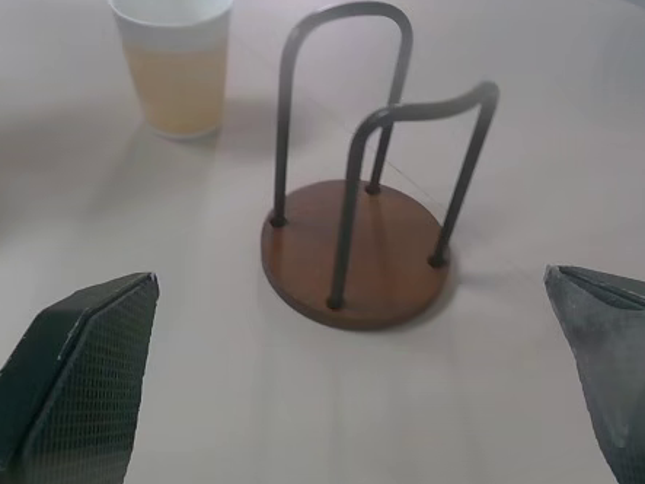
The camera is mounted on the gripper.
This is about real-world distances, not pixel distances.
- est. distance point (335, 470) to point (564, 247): 19.8 cm
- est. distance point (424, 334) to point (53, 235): 21.1 cm
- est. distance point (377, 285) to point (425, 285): 2.6 cm
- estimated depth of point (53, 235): 31.7 cm
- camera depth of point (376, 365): 27.8 cm
